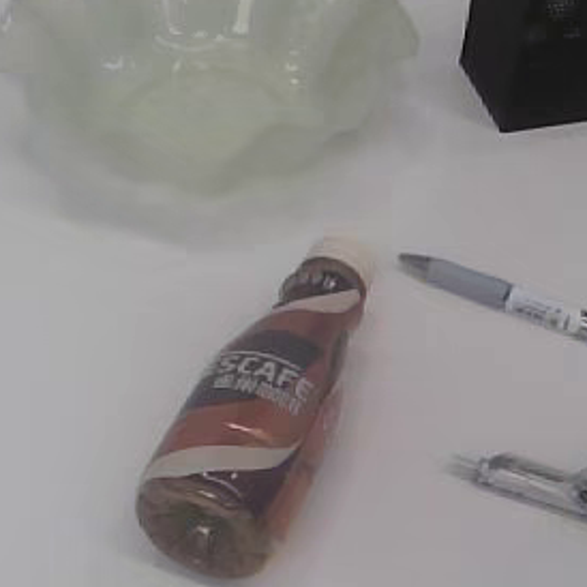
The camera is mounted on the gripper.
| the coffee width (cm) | 5.6 |
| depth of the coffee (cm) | 38.2 |
